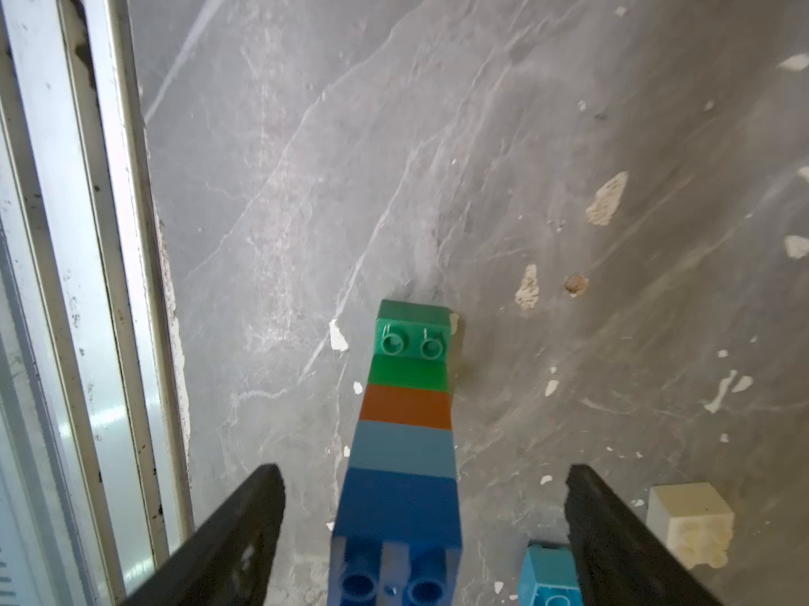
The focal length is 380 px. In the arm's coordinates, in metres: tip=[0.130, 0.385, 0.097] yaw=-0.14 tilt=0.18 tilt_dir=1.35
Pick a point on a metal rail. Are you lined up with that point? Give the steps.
Metal rail: at (96, 222)
Going straight down, the gripper lands at: (417, 420)
Offset right in the image ≈ -0.137 m
Offset up in the image ≈ 0.047 m
Image right, in the arm's axes = (cos(yaw), sin(yaw)) = (cos(-0.14), sin(-0.14)) = (0.990, -0.140)
Image up, in the arm's axes = (-sin(yaw), cos(yaw)) = (0.140, 0.990)
Move = offset right × image right + offset up × image up = -0.137 × (0.990, -0.140) + 0.047 × (0.140, 0.990) = (-0.129, 0.066) m
New position = tip + move = (0.130, 0.385) + (-0.129, 0.066) = (0.001, 0.451) m
Distance to move = √((-0.129)² + 0.066²) = 0.145 m
Lined up (within 0.02 m)? 0.145 ≥ 0.02, so no
